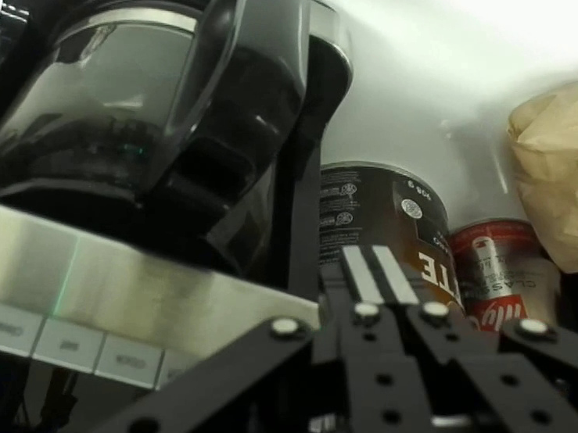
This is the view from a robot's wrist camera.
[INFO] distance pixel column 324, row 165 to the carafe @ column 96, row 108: 24 cm
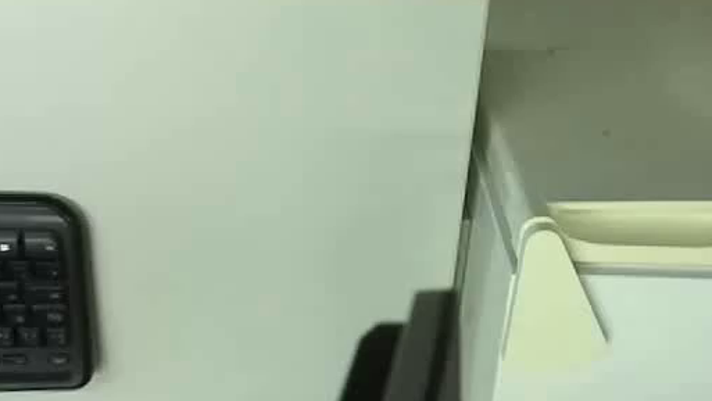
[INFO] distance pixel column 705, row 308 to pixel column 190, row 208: 40 cm
